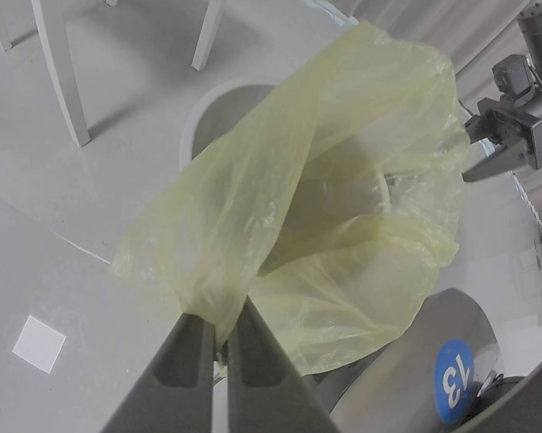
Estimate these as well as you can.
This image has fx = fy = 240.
Compute the depth of pixel (113, 83) in camera coordinates.
a) 39 cm
b) 23 cm
=> a
In the actual world, pixel (13, 91) is how far from pixel (13, 58)?
a) 12 cm
b) 8 cm
=> a
What's the camera depth reading for pixel (13, 58)?
a) 27 cm
b) 17 cm
c) 11 cm
d) 7 cm
=> a
Please identify which of pixel (80, 183) and pixel (266, 51) is nearest the camera.
a) pixel (266, 51)
b) pixel (80, 183)
=> b
From the camera, how far is pixel (50, 103)?
a) 130 cm
b) 265 cm
c) 31 cm
d) 63 cm
=> c
